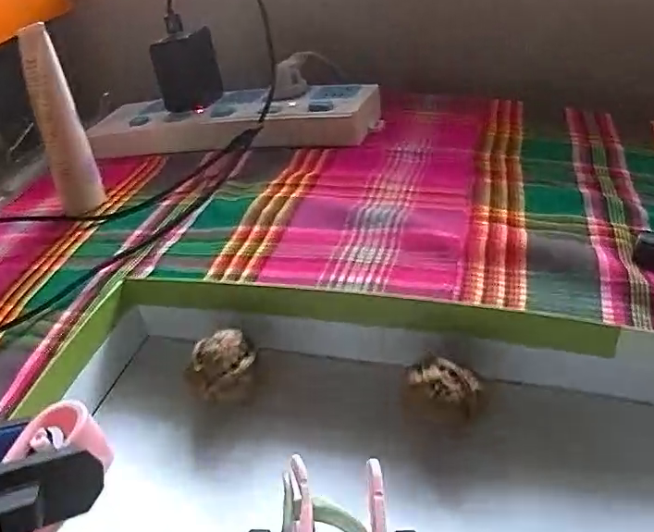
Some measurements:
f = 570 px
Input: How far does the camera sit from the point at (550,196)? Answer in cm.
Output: 32.4
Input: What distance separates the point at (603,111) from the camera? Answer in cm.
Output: 44.3
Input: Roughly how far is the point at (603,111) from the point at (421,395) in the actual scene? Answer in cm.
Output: 38.1
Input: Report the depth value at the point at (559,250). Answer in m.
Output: 0.269
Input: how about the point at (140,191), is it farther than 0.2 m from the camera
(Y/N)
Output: Y
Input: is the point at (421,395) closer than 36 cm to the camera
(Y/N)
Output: Y
